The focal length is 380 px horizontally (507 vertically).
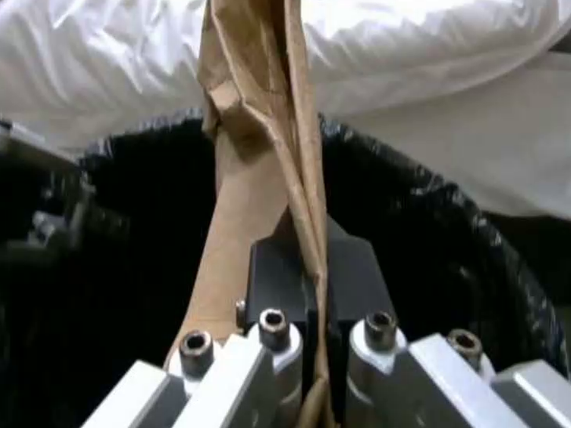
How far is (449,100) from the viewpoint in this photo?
592mm

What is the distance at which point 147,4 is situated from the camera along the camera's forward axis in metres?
0.540

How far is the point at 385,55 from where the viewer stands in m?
0.551

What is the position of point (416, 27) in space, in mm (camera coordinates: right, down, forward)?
(186, -198, 556)

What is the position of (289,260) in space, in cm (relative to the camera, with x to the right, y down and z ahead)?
(0.1, 1.1, 11.6)

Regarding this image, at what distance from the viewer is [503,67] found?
1.934ft

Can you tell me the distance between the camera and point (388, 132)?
1.937ft

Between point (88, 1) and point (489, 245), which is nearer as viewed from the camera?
point (489, 245)

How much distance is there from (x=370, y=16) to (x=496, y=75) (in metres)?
0.207

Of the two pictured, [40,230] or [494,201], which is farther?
[494,201]

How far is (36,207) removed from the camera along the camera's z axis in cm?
16.7

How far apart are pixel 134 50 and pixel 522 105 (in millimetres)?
595

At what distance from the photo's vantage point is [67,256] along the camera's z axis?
18.1 cm

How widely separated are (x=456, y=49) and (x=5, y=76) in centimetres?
64.0

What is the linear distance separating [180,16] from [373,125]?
0.988 feet

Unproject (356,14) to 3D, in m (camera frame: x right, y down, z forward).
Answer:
(0.100, -0.212, 0.558)

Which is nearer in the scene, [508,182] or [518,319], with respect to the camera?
[518,319]

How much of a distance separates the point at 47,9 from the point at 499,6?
64.2 centimetres

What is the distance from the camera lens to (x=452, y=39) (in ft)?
1.852

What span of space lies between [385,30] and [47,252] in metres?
0.498

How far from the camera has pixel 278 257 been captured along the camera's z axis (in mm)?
117
